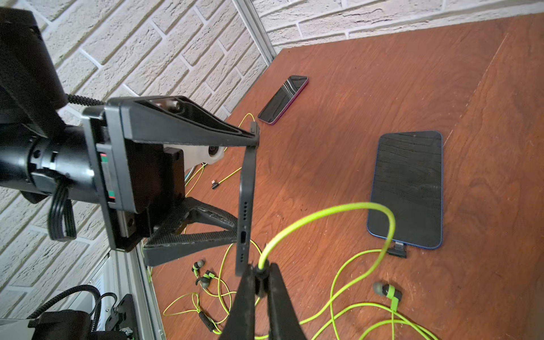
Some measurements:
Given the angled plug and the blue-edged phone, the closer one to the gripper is the angled plug.
